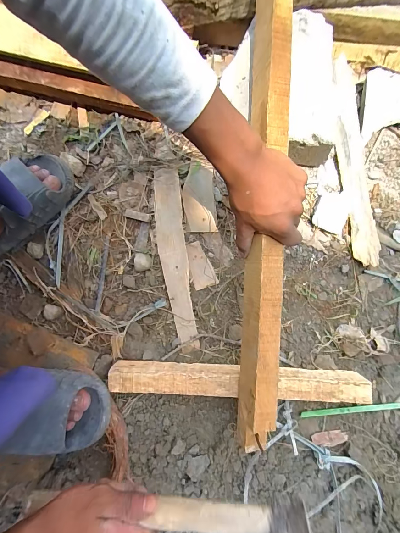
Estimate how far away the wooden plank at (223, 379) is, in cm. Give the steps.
Opposite edges: (108, 376), (371, 388)
Actual span ≈ 41.9 cm
Span in pixels = √((371 − 108)² + (388 − 376)²) = 263 px
Focal length ≈ 270 px
Distance = focal length × actual span ÷ span in pixels = 270 × 41.9 ÷ 263 = 43.0 cm
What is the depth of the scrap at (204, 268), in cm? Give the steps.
Opposite edges: (189, 243), (207, 287)
Actual span ≈ 8.6 cm
Span in pixels = √((207 − 189)² + (287 − 243)²) = 48 px
Distance = focal length × actual span ÷ span in pixels = 270 × 8.6 ÷ 48 = 48.4 cm
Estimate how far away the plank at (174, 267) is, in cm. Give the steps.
Opposite edges: (163, 169), (183, 342)
Actual span ≈ 31.0 cm
Span in pixels = √((183 − 163)² + (342 − 169)²) = 174 px
Distance = focal length × actual span ÷ span in pixels = 270 × 31.0 ÷ 174 = 48.1 cm
